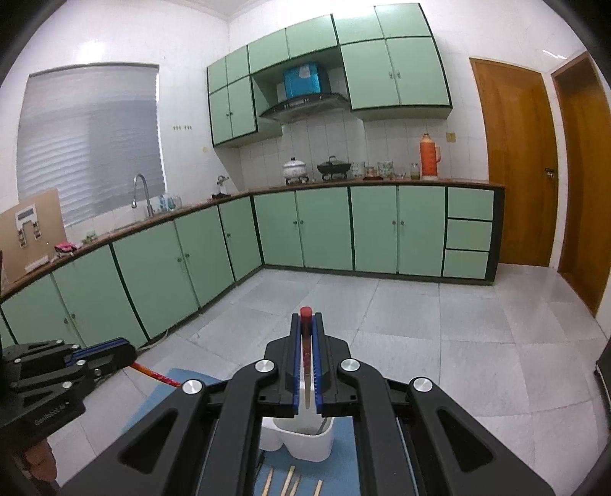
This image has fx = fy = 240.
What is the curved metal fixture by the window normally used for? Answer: Running water at the sink
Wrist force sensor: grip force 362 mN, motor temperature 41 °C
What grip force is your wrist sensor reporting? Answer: 362 mN
distance camera the holder near <306, 445> Answer: Around 0.7 ft.
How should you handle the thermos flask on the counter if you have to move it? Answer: Keep it upright and grip it firmly, since it may hold hot liquid and could break if dropped.
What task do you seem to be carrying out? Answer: You seem to be putting thin sticks into a white container, or taking them out.
